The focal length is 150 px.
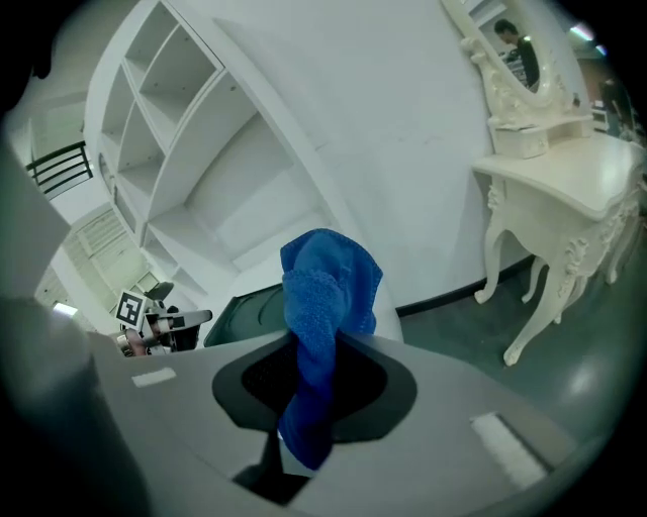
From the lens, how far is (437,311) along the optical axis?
2.595ft

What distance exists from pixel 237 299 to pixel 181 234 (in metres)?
0.59

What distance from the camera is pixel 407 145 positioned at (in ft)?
1.35

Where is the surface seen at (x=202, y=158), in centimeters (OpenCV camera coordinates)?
(-45.3, -36.8, 43.1)

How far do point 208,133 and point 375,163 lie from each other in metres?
0.56

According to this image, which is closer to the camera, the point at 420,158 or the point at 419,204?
the point at 420,158

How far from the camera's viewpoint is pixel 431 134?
0.36 m

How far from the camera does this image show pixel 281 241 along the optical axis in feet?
2.19

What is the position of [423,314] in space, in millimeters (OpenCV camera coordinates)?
(642, 381, 834)

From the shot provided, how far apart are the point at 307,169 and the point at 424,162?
43.7 centimetres

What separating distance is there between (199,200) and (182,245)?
250 millimetres

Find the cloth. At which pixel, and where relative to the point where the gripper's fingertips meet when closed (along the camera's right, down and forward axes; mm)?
[321,333], offset (7, -7, -24)

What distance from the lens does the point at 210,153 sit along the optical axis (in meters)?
0.45

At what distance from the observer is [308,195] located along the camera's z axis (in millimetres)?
560

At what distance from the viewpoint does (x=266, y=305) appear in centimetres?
26.0

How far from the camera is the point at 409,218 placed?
1.827 feet

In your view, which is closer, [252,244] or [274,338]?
[274,338]

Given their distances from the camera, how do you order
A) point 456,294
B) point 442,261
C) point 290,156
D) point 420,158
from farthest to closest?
point 456,294 → point 442,261 → point 420,158 → point 290,156
